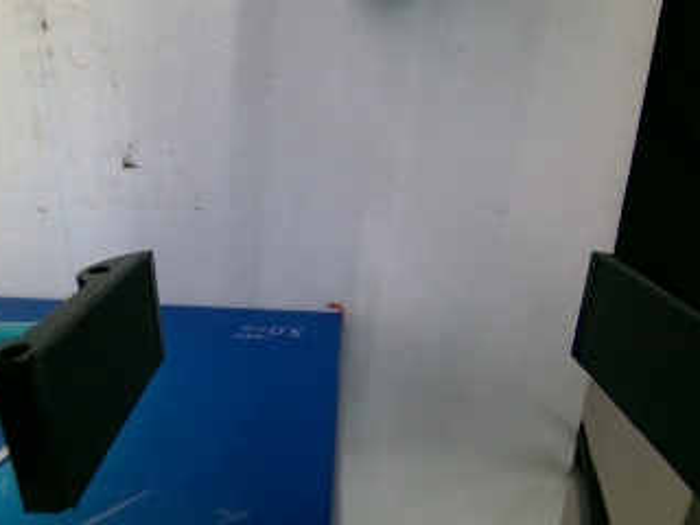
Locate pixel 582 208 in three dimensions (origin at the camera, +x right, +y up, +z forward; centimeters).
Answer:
(11.9, 2.8, 25.0)

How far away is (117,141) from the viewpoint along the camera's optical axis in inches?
9.49

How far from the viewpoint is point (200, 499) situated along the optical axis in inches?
5.31

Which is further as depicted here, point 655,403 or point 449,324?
point 449,324

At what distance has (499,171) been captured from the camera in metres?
0.244

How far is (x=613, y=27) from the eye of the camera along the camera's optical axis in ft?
0.741

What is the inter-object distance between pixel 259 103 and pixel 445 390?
18.9cm

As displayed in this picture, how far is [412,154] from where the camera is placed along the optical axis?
24.2 cm

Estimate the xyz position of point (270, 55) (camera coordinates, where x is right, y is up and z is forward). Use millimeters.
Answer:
(-39, 101, 229)

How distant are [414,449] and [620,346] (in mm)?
219

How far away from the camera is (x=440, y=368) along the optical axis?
0.903 ft

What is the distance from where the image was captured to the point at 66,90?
234 mm

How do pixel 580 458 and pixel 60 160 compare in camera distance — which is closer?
pixel 60 160

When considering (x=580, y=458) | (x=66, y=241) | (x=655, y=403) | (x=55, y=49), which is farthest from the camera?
(x=580, y=458)

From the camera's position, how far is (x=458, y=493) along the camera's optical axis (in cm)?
29.8

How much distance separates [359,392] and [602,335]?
0.197 metres

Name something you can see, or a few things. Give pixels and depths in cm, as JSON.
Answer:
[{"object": "box", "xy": [235, 427], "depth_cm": 16.7}]

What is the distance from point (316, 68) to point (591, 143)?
0.463 ft
